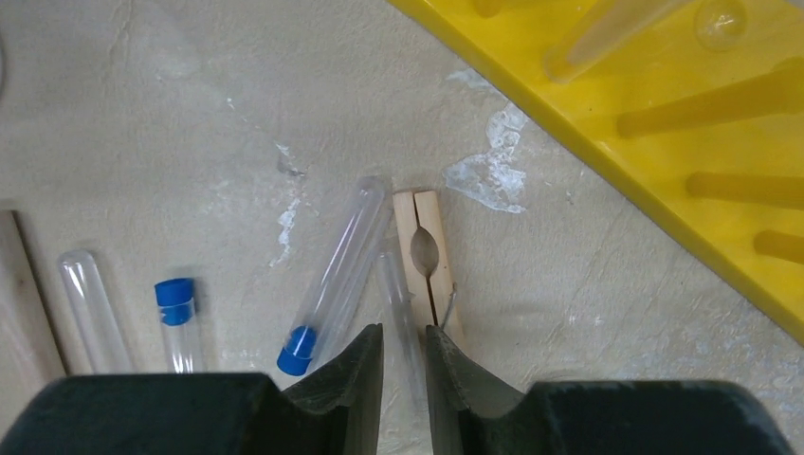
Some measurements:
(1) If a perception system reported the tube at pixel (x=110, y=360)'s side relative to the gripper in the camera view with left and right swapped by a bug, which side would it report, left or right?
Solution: Right.
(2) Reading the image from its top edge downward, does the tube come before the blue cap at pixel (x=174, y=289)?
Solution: No.
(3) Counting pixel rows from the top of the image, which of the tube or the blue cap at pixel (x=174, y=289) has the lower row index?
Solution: The blue cap.
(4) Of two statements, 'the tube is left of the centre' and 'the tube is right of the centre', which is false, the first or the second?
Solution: The second.
